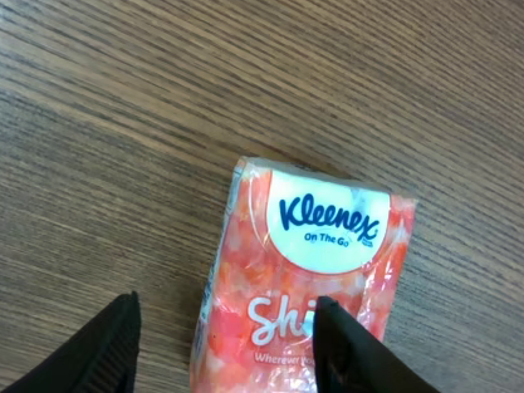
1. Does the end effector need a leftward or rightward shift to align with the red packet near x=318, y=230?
right
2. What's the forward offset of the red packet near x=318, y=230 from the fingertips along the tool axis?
20 millimetres
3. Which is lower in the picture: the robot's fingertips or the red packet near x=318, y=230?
the robot's fingertips
